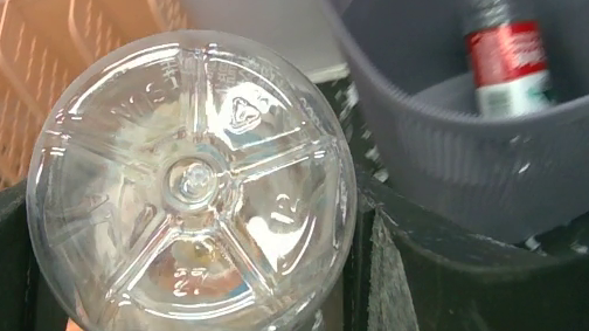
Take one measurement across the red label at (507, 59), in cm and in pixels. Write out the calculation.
Actual span ≈ 5.2 cm
Edge pixels: (500, 27), (512, 79)
Span in the image = sqrt((512 - 500)^2 + (79 - 27)^2) = 53 px
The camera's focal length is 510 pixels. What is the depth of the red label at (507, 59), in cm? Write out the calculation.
Distance = focal length * actual span / span in the image = 510 * 5.2 / 53 = 50.0 cm
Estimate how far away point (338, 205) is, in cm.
9.9
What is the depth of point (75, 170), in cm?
9.7
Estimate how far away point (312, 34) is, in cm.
64.1
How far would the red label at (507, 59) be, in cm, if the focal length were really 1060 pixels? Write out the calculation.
Distance = focal length * actual span / span in the image = 1060 * 5.2 / 53 = 104.0 cm
